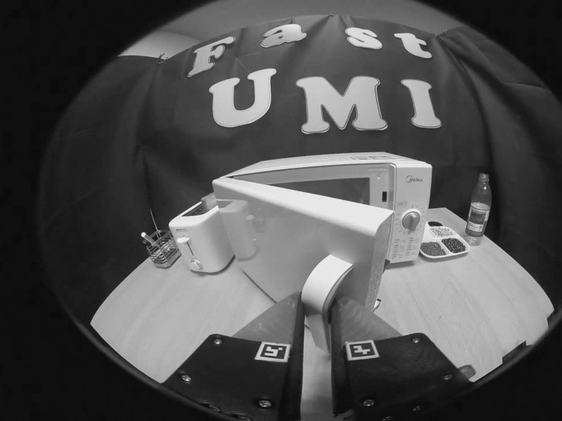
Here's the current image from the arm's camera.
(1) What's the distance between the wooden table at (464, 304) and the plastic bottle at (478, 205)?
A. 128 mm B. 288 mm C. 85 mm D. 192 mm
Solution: B
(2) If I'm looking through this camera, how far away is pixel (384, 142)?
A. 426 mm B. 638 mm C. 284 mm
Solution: B
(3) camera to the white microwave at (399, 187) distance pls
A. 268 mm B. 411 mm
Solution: A
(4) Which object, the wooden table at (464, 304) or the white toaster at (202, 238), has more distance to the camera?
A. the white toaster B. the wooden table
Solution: A
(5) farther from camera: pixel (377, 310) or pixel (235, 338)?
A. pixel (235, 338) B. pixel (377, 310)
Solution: B
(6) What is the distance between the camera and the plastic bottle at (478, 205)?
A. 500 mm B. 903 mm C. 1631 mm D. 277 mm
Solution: D
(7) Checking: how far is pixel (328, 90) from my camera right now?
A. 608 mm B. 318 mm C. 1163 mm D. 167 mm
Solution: A
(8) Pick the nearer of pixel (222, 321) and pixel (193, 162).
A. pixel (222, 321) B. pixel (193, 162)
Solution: A
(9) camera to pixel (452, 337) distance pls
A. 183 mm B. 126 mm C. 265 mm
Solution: B
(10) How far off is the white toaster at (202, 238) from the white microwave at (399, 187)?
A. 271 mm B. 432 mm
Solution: B
